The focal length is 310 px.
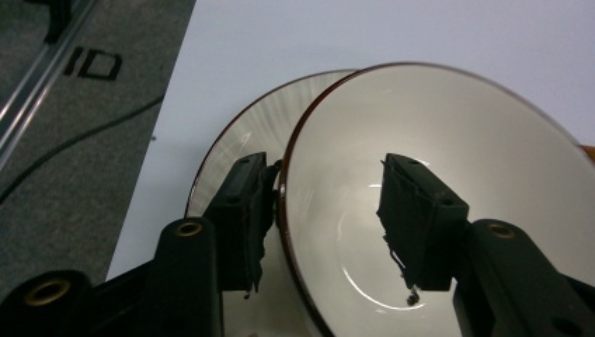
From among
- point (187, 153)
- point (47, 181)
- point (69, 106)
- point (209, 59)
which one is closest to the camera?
point (187, 153)

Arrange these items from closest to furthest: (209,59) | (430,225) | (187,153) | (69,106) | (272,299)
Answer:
(430,225), (272,299), (187,153), (209,59), (69,106)

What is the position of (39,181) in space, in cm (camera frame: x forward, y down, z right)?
(75.3, 3.2, -64.3)

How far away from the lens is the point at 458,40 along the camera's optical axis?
24.4cm

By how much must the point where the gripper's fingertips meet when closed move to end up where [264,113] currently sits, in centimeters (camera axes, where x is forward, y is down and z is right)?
(4.0, -3.0, -2.6)

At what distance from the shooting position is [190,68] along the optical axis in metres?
0.19

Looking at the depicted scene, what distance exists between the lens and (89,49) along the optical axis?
3.130 feet

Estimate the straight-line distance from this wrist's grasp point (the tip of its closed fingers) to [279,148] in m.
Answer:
0.06

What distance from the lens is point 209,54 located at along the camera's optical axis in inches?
7.75

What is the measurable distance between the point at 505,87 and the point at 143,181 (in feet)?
0.83

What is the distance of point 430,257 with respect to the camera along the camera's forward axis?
0.256 ft

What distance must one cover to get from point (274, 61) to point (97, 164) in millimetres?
784

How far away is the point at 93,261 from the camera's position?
2.298ft

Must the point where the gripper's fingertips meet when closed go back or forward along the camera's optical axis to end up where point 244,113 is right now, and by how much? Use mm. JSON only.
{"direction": "forward", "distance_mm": 32}

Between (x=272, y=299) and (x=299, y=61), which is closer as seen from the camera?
(x=272, y=299)

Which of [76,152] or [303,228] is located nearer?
[303,228]

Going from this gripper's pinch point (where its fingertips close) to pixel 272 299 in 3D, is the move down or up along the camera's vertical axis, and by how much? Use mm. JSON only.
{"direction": "down", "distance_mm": 56}

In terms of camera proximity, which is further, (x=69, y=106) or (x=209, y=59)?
(x=69, y=106)

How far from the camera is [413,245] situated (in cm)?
8.3

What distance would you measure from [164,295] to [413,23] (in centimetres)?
26.5

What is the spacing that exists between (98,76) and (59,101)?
0.13 m

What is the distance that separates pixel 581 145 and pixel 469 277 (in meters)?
0.20

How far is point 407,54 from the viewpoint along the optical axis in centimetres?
22.6

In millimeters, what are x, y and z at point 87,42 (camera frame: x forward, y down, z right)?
(966, -403, -672)

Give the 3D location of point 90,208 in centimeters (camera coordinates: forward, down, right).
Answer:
(74.6, 9.8, -51.1)

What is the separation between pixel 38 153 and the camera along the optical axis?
0.78m

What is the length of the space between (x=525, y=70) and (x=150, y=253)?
0.960 feet
